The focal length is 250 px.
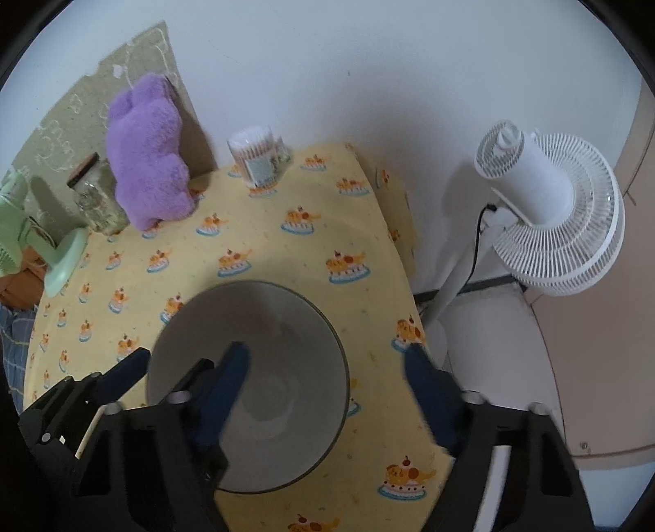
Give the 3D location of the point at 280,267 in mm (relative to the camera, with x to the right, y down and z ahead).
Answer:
(-44, -13, 240)

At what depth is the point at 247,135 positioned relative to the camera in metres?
0.26

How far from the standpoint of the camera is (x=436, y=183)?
0.45 m

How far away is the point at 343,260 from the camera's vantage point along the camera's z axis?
0.773 ft

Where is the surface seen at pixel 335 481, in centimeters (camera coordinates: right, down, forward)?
(0.7, 14.6, 14.0)

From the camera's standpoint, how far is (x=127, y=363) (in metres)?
0.12

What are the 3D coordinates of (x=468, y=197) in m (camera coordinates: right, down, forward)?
(0.322, -0.188, 0.482)

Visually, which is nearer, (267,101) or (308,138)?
(267,101)

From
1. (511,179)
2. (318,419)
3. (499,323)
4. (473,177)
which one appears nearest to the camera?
(318,419)

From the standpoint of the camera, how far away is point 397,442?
0.496ft

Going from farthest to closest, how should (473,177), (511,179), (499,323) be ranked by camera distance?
(499,323), (473,177), (511,179)

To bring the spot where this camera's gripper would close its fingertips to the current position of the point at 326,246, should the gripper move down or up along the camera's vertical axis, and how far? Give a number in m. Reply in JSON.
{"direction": "up", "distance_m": 0.069}

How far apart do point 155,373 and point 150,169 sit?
24.8 cm

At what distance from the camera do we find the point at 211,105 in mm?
272

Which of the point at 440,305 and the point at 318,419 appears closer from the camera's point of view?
the point at 318,419

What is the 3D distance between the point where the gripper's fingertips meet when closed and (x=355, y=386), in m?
0.07

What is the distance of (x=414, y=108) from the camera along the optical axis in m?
0.31

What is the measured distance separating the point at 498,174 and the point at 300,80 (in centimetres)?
28.8

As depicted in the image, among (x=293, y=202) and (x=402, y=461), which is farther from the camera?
(x=293, y=202)

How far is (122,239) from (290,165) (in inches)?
11.75

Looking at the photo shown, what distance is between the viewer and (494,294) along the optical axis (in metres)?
0.94

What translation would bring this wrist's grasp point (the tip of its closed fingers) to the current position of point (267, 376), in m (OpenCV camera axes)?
(-0.040, 0.027, 0.026)

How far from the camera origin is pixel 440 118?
0.33 meters

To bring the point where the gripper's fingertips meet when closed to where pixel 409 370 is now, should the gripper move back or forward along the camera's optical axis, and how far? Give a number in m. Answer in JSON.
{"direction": "back", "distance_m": 0.029}

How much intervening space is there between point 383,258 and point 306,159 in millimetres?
200

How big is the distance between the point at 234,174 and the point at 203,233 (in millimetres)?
117

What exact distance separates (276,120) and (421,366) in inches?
14.50
